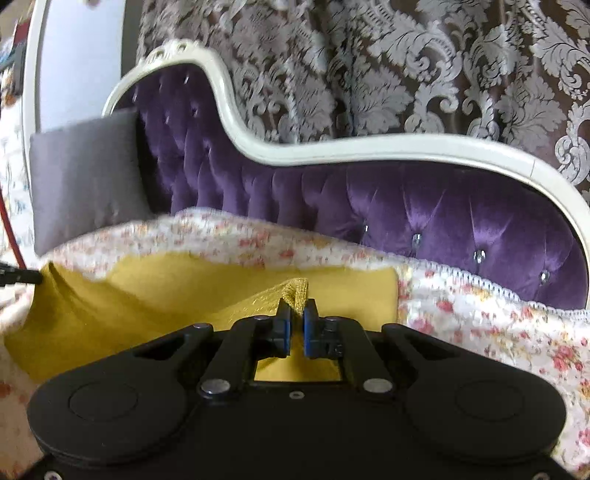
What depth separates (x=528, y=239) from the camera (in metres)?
0.25

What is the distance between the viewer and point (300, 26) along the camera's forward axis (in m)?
0.38

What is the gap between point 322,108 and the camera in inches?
17.86

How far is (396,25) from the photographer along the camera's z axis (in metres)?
0.27

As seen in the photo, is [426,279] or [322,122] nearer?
[426,279]

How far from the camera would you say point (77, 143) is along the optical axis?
505 millimetres

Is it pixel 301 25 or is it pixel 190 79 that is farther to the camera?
pixel 190 79

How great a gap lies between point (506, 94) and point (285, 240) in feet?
1.39

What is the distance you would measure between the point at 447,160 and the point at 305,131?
28.6cm

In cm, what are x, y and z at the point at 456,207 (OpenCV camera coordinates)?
(20.1, -4.5, 30.7)

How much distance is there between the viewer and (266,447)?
0.04 meters

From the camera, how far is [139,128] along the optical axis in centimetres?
65.5

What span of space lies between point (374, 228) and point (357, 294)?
139mm

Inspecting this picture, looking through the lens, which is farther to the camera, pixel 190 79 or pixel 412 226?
pixel 190 79

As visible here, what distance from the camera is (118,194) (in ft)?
1.90

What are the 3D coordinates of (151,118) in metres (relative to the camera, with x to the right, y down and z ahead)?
(-0.425, -0.359, 0.656)

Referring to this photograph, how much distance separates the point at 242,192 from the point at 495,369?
594 millimetres

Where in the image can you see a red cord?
(9,229)
